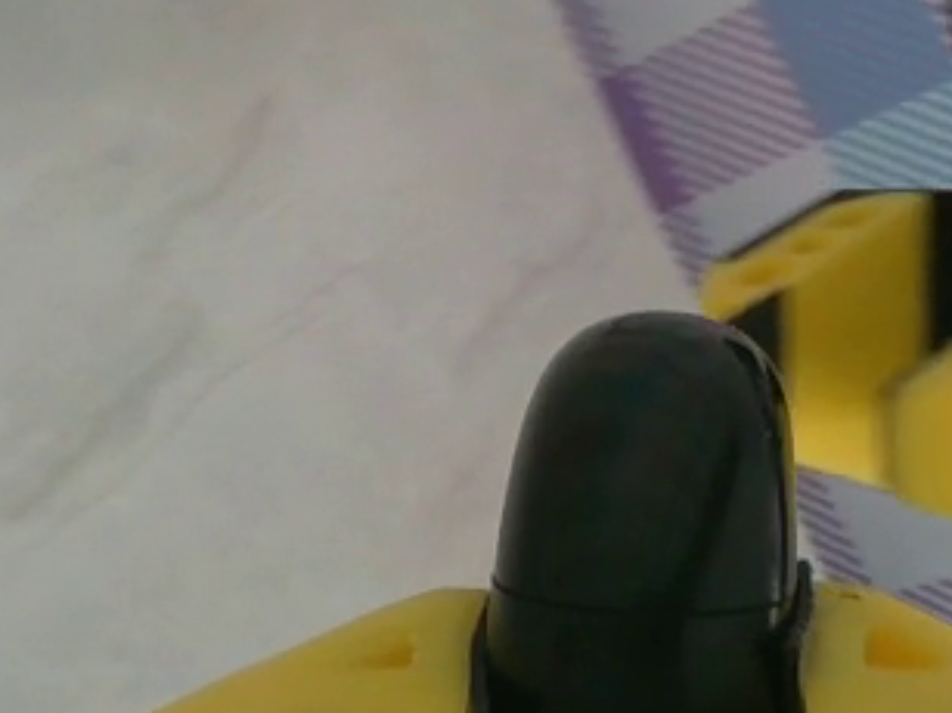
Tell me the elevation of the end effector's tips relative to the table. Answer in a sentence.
I'd estimate 9.5 inches.

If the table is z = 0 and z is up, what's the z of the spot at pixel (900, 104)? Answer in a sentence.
Its height is 4.9 inches.

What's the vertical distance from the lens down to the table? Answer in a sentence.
The camera is at 11.7 inches.

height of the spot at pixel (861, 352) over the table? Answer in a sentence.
Its height is 8.7 inches.

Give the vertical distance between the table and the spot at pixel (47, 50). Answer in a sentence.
It's 0.0 inches up.

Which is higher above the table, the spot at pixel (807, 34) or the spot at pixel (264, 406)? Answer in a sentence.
It's the spot at pixel (807, 34).

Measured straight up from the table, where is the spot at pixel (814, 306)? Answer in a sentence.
It's 8.6 inches up.

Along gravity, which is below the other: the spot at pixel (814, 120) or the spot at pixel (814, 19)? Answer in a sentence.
It's the spot at pixel (814, 120).

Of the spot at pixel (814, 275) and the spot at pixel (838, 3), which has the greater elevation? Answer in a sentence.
It's the spot at pixel (814, 275).

